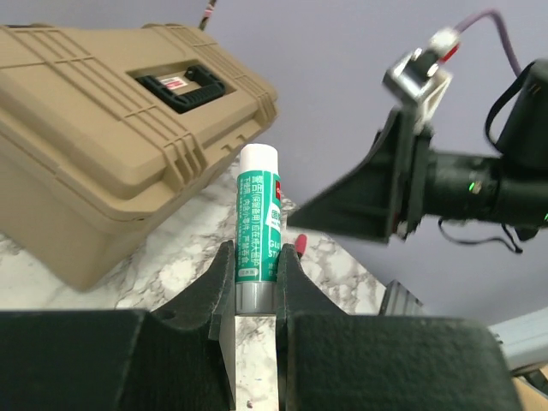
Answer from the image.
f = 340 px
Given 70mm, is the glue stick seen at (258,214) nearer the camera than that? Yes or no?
no

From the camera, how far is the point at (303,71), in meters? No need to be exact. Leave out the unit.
0.73

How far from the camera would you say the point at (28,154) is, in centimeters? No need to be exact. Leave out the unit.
29

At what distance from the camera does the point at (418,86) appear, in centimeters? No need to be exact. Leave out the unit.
28

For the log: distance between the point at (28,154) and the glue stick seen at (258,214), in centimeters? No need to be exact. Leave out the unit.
27

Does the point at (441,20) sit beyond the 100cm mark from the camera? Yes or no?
no

